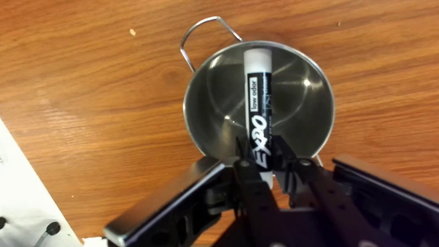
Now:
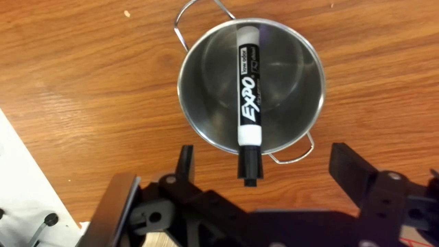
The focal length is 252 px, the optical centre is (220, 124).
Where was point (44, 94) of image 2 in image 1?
[48, 111]
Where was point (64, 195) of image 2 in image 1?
[67, 211]
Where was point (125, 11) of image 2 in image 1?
[131, 29]
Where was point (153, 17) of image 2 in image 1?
[158, 36]
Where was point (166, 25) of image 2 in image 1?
[171, 43]
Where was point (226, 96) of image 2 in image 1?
[231, 112]
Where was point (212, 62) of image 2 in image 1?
[218, 80]
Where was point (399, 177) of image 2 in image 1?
on the gripper
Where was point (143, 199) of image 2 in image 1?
on the gripper
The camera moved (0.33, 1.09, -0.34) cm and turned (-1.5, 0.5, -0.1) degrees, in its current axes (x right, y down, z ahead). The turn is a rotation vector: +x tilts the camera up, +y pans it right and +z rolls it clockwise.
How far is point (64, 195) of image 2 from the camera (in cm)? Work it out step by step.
Match in image 1: (67, 211)
Lens distortion: small
Without the rotation = (67, 211) rotated by (1.5, -0.5, 0.1) degrees = (65, 204)
Parallax in y = 204 - 195 = 9 px, too small to triangulate
Estimated depth: about 35.3 cm
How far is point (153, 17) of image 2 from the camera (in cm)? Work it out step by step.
Match in image 1: (158, 36)
Lens distortion: small
Without the rotation = (158, 36) rotated by (1.5, -0.5, 0.1) degrees = (155, 28)
Parallax in y = 28 - 17 = 11 px
Pixels from centre = 28 - 124 = -96 px
Depth = (focal length * move down - pixels from centre * move ahead) / parallax = (252 * 1.09 - (-96) * (-0.34)) / 11 = (274.68 - 32.64) / 11 = 242.04 / 11 = 22.0 cm
